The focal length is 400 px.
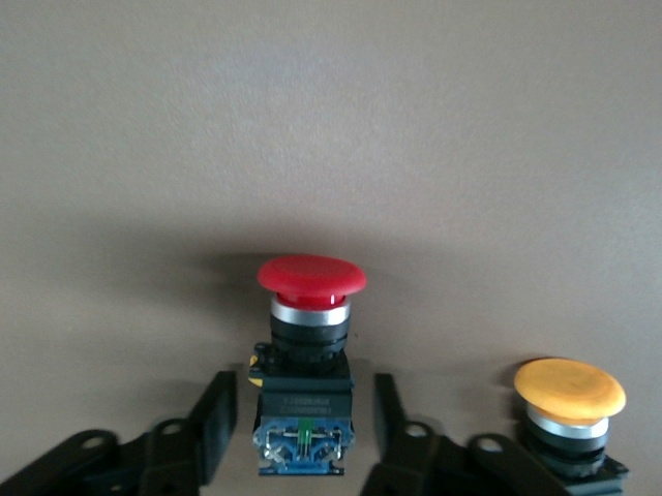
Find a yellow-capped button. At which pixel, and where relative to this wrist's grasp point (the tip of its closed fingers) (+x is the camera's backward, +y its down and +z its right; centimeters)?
[569,388], offset (0.6, -0.4, 10.5)

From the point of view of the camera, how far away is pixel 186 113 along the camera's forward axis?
0.148 metres

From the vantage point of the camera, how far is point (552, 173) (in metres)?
0.165

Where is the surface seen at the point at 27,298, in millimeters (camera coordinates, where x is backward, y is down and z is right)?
(-152, 19, -117)

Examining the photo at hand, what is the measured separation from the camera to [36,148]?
0.144 metres

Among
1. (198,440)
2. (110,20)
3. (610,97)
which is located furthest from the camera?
(610,97)

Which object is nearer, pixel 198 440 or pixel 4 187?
pixel 198 440

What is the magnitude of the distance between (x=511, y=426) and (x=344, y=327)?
0.327 feet

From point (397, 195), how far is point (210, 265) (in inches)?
3.11

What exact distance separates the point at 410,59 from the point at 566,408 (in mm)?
147

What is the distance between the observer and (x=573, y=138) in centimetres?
16.4

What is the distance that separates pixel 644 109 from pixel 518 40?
2.45 inches

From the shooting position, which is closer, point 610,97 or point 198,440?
point 198,440

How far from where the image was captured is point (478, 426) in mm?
179

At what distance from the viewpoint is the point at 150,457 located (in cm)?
10.3

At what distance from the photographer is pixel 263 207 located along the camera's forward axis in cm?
15.6

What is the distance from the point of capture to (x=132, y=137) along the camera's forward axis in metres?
0.147

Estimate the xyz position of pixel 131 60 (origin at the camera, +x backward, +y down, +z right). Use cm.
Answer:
(-14.3, -6.9, -7.3)
